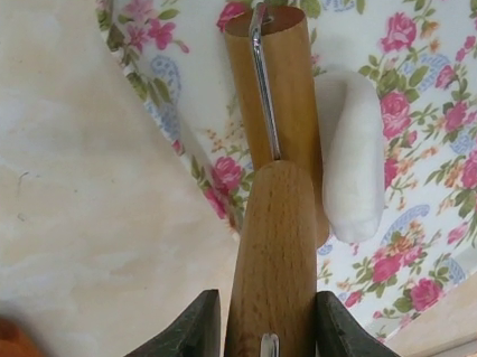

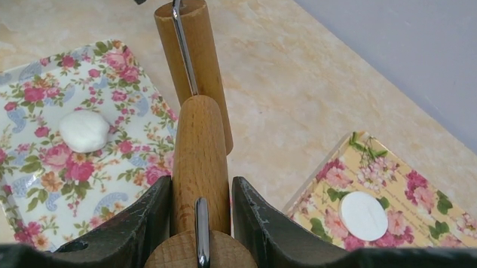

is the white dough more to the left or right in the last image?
Left.
